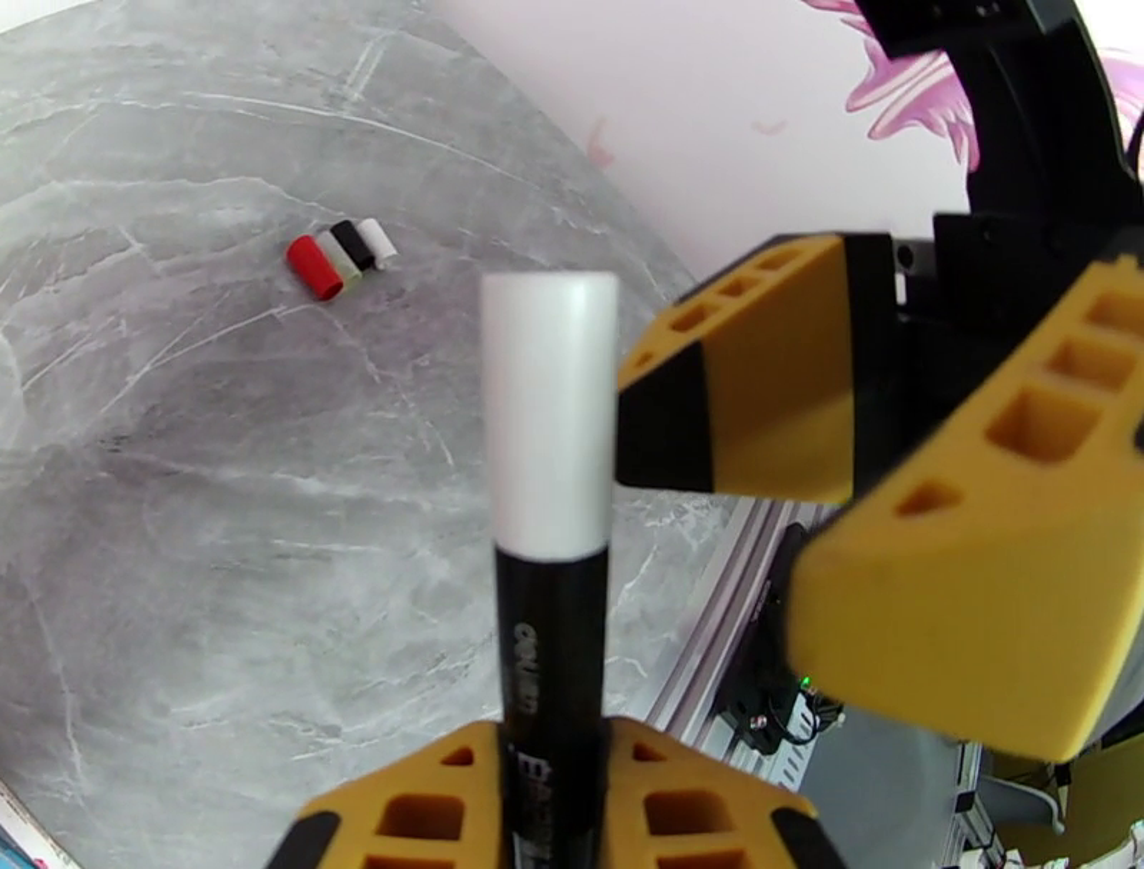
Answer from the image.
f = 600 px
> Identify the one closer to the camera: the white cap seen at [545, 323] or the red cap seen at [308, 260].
The white cap.
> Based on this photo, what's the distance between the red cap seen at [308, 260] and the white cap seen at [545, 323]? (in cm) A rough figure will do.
29 cm.
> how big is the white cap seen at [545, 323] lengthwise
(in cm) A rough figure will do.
3 cm.
